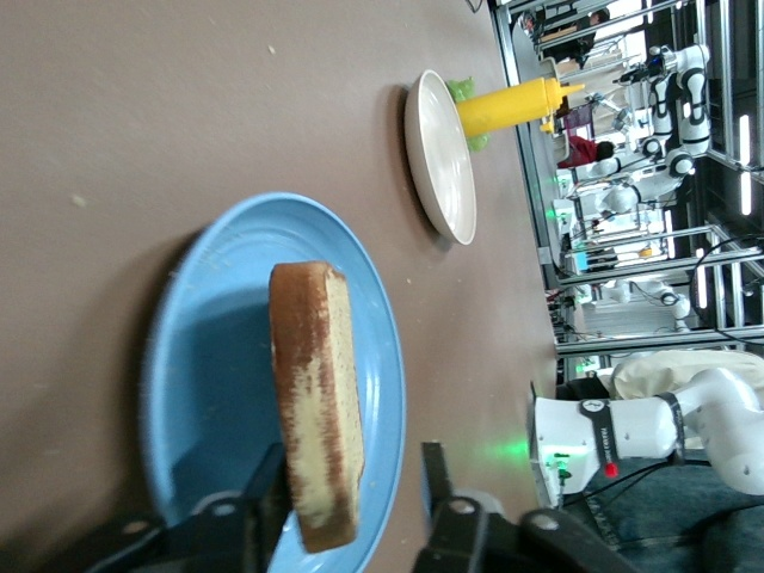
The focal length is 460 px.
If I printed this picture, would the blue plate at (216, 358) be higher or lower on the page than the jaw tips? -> higher
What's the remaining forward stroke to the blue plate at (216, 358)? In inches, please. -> 1.6
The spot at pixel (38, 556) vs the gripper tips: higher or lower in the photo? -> lower
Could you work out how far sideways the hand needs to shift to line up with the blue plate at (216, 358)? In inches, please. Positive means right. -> -2.5
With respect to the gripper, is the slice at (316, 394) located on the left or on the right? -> left
